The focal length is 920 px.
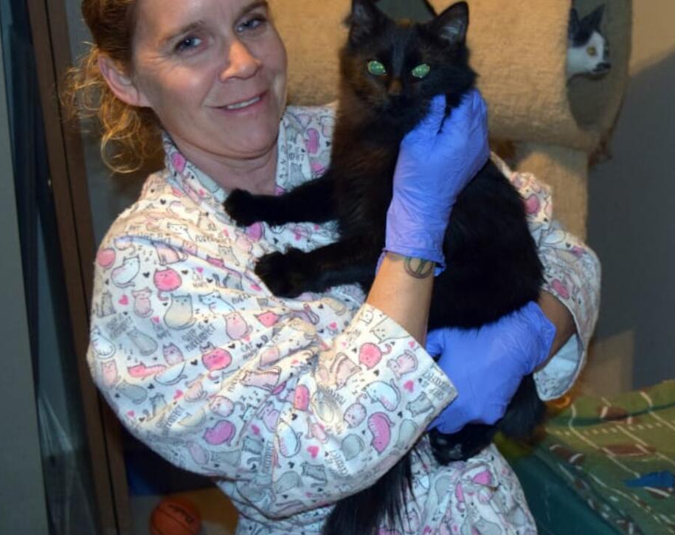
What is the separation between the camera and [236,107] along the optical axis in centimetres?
128

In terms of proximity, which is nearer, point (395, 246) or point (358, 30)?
point (395, 246)

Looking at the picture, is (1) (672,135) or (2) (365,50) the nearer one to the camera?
(2) (365,50)

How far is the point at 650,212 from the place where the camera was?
2787 mm

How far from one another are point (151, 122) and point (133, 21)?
0.62ft

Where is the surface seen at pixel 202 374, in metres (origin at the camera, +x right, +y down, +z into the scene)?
(-0.16, 0.13, 1.11)

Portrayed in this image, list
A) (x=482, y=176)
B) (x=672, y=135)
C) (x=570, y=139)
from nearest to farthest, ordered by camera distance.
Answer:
(x=482, y=176) → (x=570, y=139) → (x=672, y=135)

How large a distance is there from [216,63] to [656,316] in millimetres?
1957

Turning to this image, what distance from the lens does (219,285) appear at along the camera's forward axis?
118 centimetres

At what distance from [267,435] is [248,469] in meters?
0.05

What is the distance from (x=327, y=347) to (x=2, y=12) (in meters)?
1.89

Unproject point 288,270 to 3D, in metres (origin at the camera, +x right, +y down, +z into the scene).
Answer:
(-0.07, 0.00, 1.29)

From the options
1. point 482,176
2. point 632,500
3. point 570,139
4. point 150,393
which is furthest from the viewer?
point 570,139

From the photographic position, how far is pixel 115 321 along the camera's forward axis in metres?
1.15

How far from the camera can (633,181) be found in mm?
2869

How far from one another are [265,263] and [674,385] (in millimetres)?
1280

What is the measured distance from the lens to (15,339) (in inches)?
97.3

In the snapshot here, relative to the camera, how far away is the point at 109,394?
1149 millimetres

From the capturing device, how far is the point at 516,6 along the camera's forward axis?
208 cm

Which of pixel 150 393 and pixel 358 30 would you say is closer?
pixel 150 393

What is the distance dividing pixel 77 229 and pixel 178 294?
59.0 inches

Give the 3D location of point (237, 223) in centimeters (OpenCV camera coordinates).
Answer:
(-14, -6, 132)

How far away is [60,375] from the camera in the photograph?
3.10 meters
